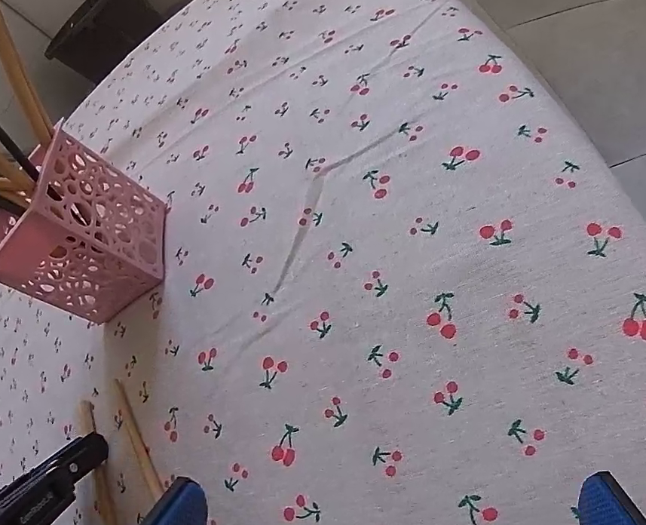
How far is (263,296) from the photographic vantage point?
0.747ft

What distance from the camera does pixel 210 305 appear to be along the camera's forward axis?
0.24 metres

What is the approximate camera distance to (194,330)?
24.4 centimetres

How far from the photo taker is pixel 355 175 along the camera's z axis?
9.07 inches

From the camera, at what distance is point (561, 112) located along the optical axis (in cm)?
19.2

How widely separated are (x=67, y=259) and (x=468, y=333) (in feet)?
0.70

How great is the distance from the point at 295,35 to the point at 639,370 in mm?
316

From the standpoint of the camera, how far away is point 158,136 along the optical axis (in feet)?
1.18

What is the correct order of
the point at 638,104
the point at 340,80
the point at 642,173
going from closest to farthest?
the point at 340,80 → the point at 642,173 → the point at 638,104

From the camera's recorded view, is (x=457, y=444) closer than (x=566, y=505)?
No

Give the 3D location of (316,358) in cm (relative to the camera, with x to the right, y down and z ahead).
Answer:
(-0.3, 4.1, 19.7)

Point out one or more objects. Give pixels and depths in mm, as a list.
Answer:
- holder [83, 233]: 229 mm
- dark bin [102, 22]: 809 mm

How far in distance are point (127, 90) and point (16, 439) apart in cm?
35.3

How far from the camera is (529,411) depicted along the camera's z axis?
0.14 m

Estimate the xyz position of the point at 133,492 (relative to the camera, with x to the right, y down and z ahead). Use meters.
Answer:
(-0.114, 0.124, 0.226)

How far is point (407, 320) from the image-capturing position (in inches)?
7.21

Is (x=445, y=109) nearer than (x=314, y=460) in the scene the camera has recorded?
No

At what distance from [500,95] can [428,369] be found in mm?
140
